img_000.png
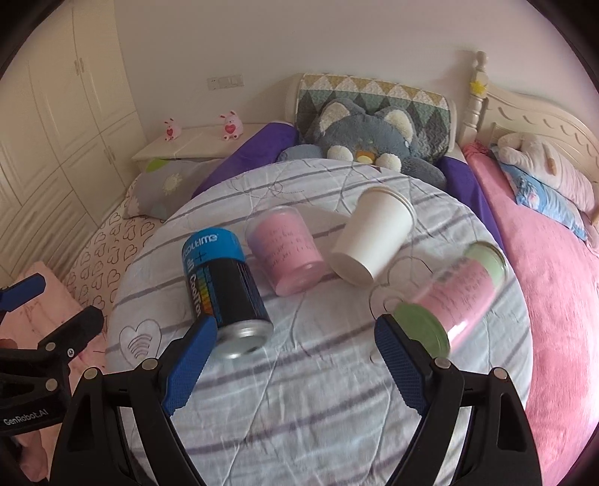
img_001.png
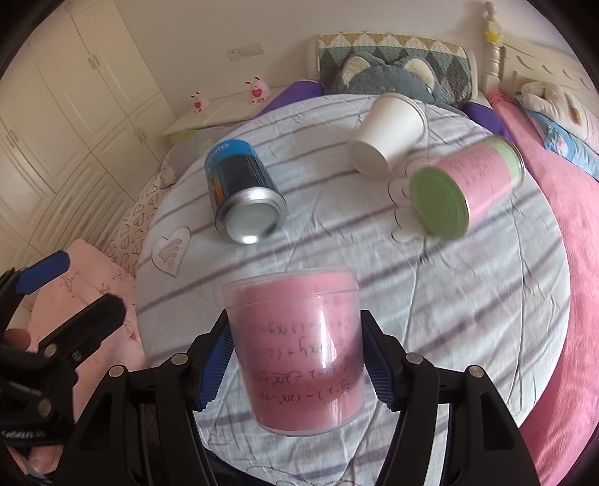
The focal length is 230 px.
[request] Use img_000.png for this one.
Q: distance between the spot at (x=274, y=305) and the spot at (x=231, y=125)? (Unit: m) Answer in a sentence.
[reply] The spot at (x=274, y=305) and the spot at (x=231, y=125) are 1.131 metres apart.
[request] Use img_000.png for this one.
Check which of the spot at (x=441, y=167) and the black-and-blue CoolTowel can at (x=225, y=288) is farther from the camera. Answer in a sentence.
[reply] Ranking the spot at (x=441, y=167) and the black-and-blue CoolTowel can at (x=225, y=288) by depth, the farther comes out as the spot at (x=441, y=167).
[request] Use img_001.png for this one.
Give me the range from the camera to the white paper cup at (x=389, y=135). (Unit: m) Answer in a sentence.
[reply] Looking through the camera, the white paper cup at (x=389, y=135) is about 0.195 metres away.
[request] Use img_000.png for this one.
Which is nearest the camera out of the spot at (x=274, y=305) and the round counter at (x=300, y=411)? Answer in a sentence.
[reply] Of the round counter at (x=300, y=411) and the spot at (x=274, y=305), the one nearer the lens is the round counter at (x=300, y=411).
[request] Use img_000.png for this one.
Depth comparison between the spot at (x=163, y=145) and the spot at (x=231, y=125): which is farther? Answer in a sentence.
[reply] Looking at the spot at (x=163, y=145) and the spot at (x=231, y=125), the one further back is the spot at (x=163, y=145).
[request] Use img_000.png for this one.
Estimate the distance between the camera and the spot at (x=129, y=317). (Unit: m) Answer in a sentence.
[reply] In camera coordinates, the spot at (x=129, y=317) has a depth of 0.218 metres.
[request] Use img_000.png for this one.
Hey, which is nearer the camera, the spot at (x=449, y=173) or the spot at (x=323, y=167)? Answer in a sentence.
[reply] When the spot at (x=449, y=173) and the spot at (x=323, y=167) are compared by distance to the camera, the closer is the spot at (x=323, y=167).
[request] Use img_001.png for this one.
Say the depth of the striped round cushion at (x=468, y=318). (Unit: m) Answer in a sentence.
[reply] The estimated depth of the striped round cushion at (x=468, y=318) from the camera is 0.134 metres.
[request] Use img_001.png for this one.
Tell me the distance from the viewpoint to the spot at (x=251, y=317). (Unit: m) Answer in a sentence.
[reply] Seen from the camera, the spot at (x=251, y=317) lies at a depth of 0.088 metres.
